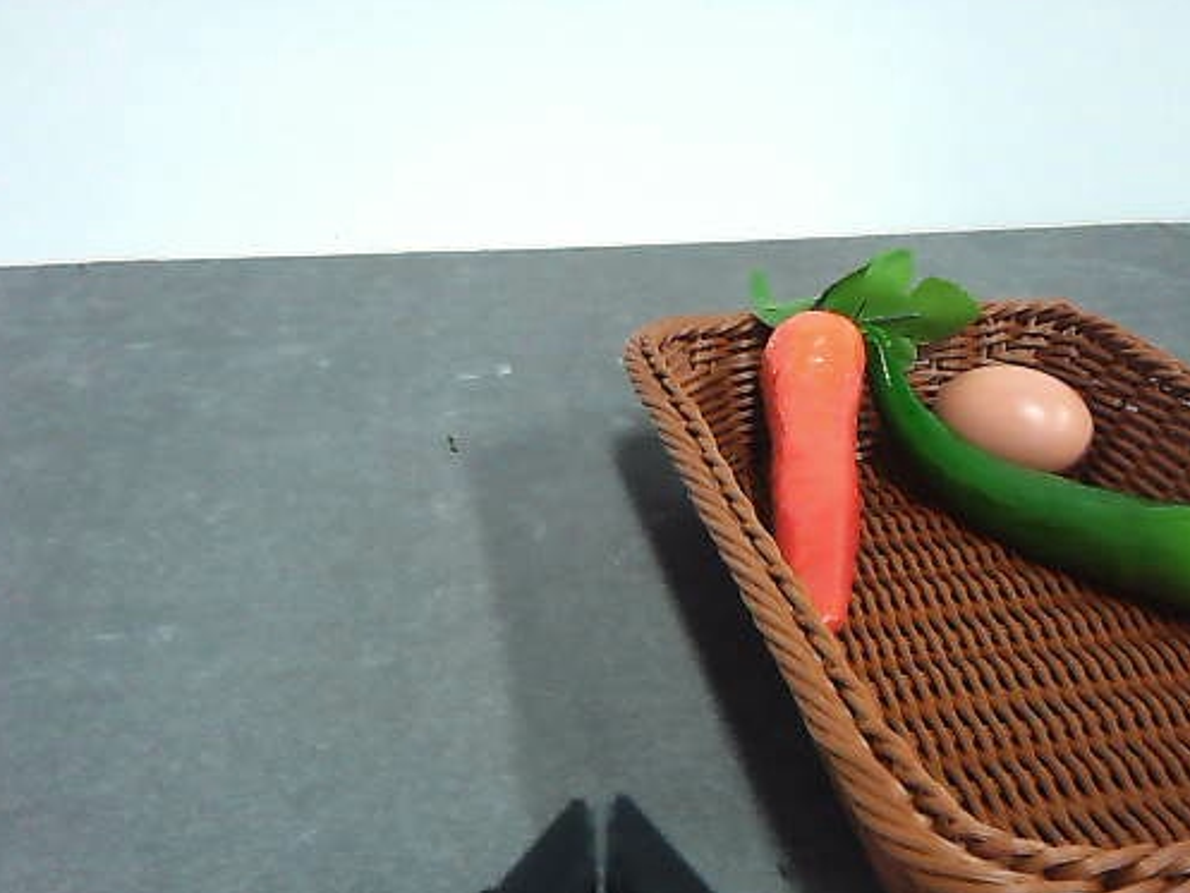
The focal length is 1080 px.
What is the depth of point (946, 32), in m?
0.698
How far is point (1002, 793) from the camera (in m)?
0.283
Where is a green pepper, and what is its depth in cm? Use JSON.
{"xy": [1064, 525], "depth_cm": 36.0}
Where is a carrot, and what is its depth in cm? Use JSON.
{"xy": [817, 458], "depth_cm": 36.5}
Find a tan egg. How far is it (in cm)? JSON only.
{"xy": [1014, 415], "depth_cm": 40.4}
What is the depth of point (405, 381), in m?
0.537
